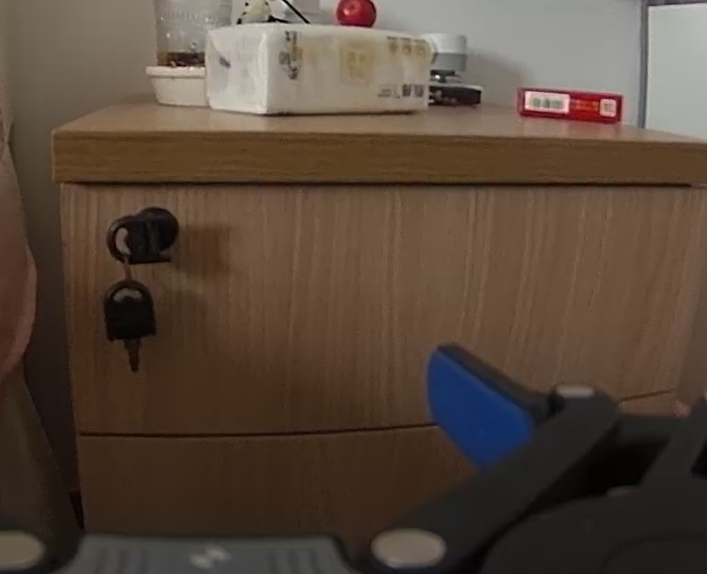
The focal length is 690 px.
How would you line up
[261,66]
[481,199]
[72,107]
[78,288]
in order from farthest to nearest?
[72,107] > [261,66] > [481,199] > [78,288]

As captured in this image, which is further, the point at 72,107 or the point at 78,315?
the point at 72,107

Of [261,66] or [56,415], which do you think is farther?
[56,415]

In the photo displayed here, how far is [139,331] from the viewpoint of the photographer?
32.2 centimetres

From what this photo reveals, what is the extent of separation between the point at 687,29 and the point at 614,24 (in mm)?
111

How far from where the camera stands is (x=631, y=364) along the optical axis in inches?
16.68

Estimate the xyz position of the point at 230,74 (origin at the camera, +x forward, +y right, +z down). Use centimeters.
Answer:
(42.2, -7.8, -13.8)

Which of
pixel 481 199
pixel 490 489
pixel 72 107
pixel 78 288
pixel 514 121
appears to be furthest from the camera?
pixel 72 107

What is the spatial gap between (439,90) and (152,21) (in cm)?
32.9

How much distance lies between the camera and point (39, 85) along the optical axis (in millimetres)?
670

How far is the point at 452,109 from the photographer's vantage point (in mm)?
565

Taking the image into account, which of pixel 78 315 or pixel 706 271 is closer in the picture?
pixel 78 315

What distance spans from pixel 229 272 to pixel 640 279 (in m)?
0.253

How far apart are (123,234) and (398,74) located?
23.1 cm

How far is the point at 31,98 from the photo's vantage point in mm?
672

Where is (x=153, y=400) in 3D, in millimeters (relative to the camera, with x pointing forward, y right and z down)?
(355, -106, 63)

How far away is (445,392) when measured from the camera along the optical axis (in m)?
0.145

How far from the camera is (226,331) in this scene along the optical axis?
1.155ft

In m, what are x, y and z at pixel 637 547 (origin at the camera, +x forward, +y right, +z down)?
(0.065, 0.031, 0.028)

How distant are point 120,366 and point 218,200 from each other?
0.104 m

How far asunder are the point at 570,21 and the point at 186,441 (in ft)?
2.426

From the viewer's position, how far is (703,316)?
2.648 feet

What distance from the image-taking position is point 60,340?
734 mm
